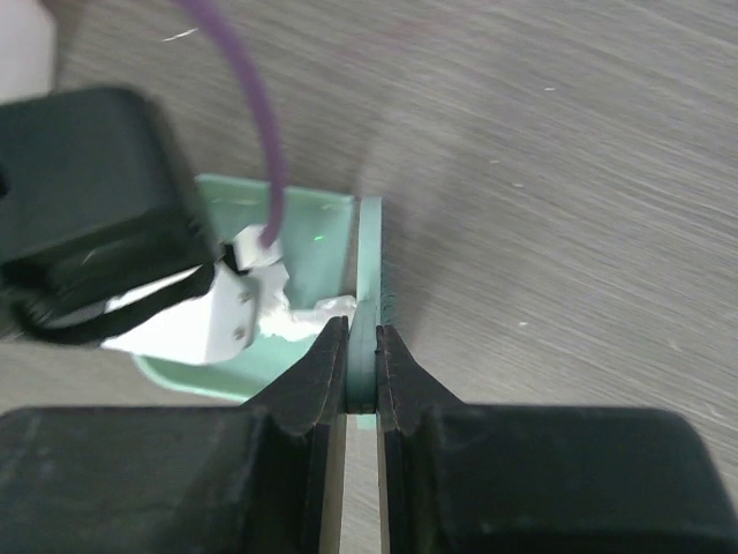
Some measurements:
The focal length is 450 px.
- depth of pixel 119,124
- 0.114 meters
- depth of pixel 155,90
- 0.318 meters
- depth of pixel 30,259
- 0.111 meters
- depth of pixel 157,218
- 0.118 meters
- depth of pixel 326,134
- 0.305 meters
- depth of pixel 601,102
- 0.284 meters
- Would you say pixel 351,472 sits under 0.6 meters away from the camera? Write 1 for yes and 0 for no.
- 1
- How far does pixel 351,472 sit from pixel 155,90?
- 0.302 meters
